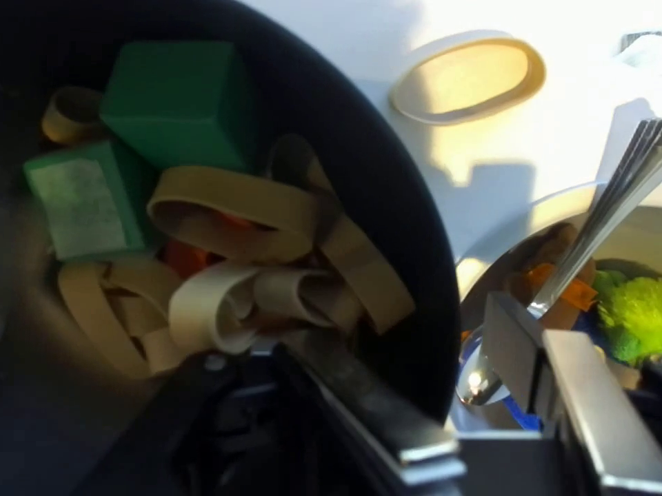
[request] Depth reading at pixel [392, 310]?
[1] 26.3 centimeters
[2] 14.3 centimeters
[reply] 2
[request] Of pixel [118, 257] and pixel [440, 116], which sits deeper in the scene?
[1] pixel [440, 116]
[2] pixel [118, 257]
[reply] 1
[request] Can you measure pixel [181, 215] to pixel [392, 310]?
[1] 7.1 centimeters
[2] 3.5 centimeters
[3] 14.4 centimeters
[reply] 1
